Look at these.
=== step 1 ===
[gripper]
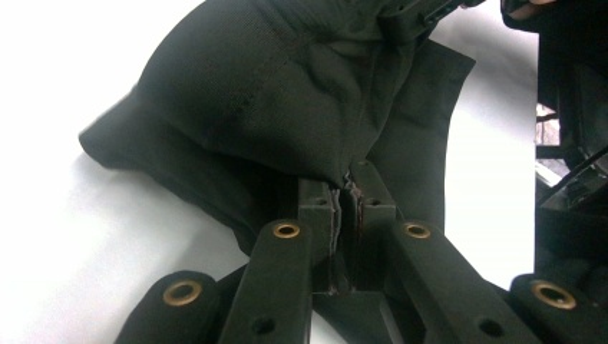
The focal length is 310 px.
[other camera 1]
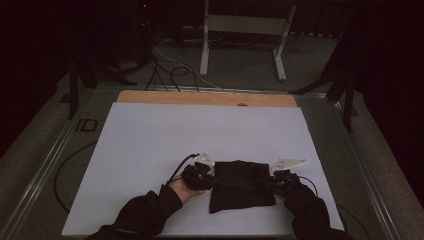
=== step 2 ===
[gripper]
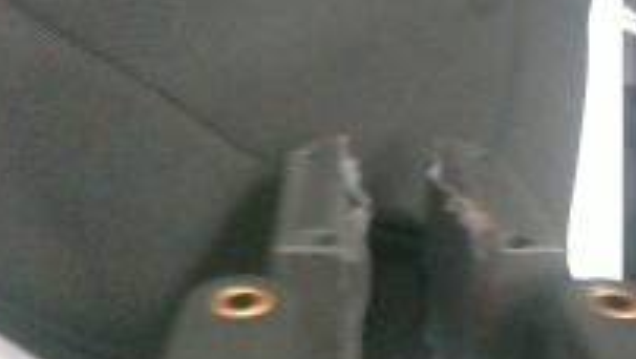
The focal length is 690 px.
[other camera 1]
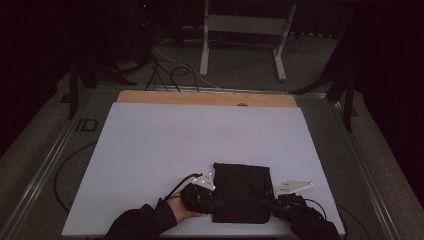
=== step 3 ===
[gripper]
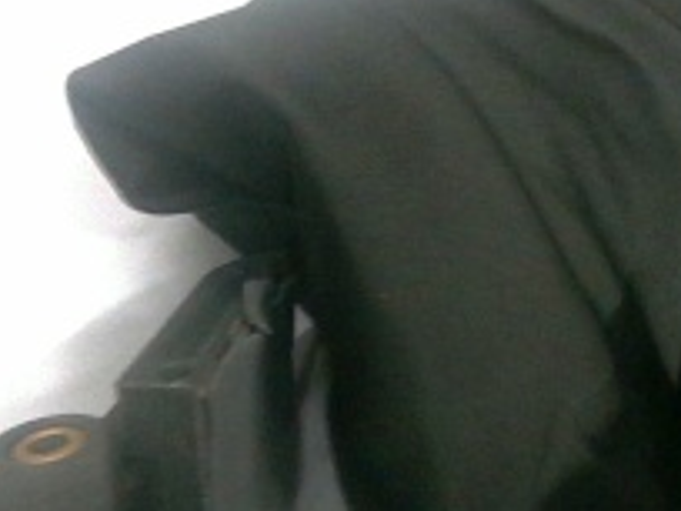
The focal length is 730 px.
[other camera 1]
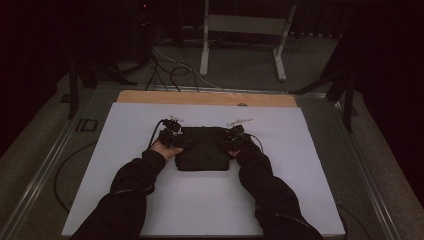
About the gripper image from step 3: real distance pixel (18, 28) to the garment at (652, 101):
119 mm.
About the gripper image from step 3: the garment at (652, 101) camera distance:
144 mm.
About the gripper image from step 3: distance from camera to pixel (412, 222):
115 mm.
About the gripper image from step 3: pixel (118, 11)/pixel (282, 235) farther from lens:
Pixel (118, 11).
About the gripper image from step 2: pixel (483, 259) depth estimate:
77 mm.
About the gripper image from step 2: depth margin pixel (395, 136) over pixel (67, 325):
51 mm.
